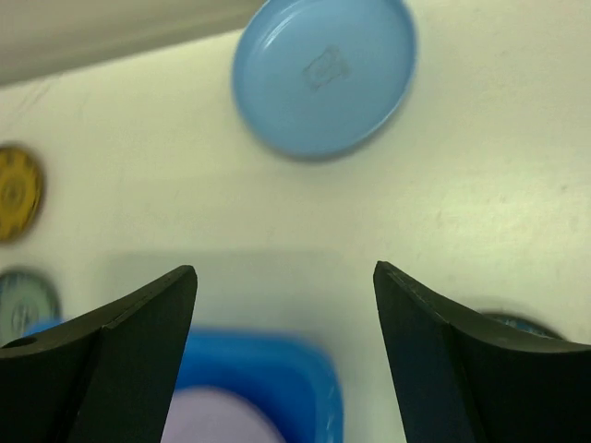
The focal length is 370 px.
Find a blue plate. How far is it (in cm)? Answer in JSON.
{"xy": [323, 71], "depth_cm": 39.0}
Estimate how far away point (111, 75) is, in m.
0.503
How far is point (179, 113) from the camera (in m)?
0.454
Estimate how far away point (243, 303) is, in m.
0.395
